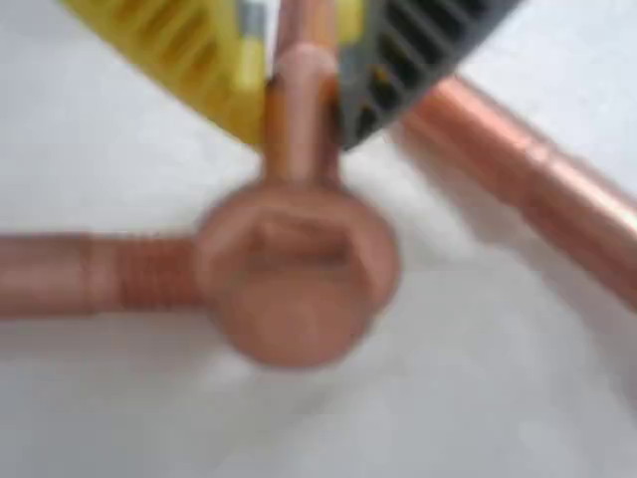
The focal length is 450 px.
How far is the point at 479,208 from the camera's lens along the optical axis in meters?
0.12

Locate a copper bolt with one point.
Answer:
(299, 269)
